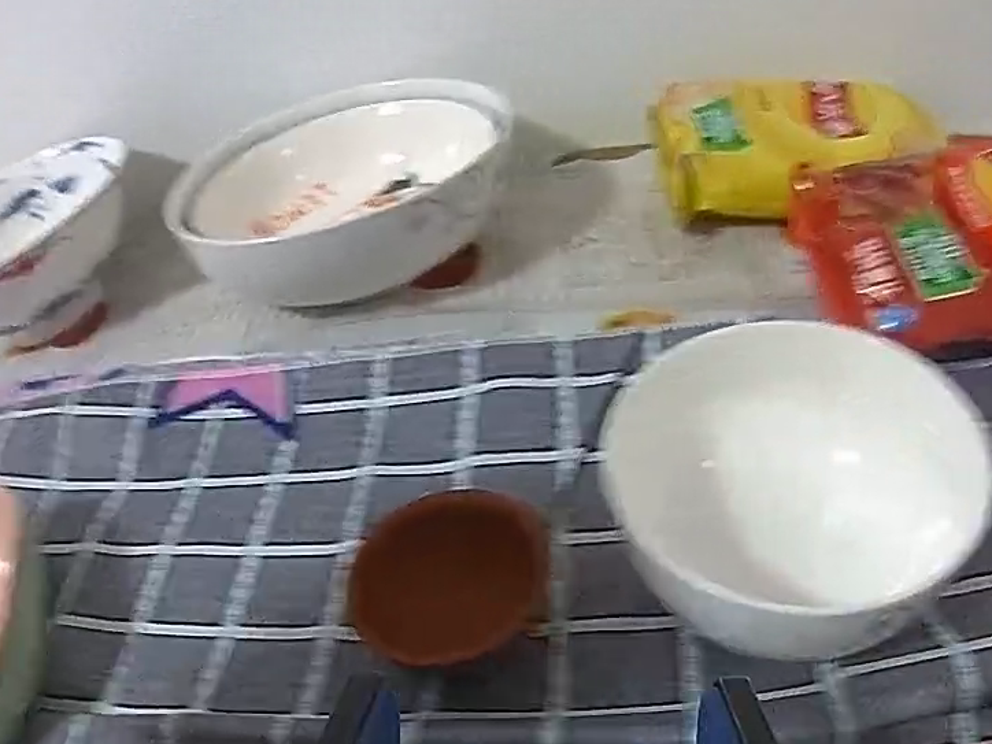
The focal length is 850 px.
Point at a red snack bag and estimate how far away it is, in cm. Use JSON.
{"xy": [984, 240], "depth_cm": 32.3}
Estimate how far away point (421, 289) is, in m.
0.44
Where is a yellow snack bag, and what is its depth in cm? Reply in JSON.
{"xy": [733, 147], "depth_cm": 40.9}
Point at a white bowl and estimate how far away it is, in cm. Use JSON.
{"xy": [794, 481], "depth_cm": 28.8}
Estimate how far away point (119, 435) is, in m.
0.38
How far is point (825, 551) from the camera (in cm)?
27.8
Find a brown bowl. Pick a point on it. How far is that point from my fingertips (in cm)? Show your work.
Where the fingertips would meet: at (555, 717), depth ≈ 12.9 cm
Brown bowl: at (451, 574), depth ≈ 29.1 cm
Forward = object depth - fingertip depth = 29.1 - 12.9 = 16.2 cm
Right of the fingertips ≈ -3.5 cm
Down from the fingertips ≈ -0.5 cm
Distance = sqrt(forward^2 + right^2 + down^2) = sqrt(16.2^2 + (-3.5)^2 + (-0.5)^2) = 16.6 cm
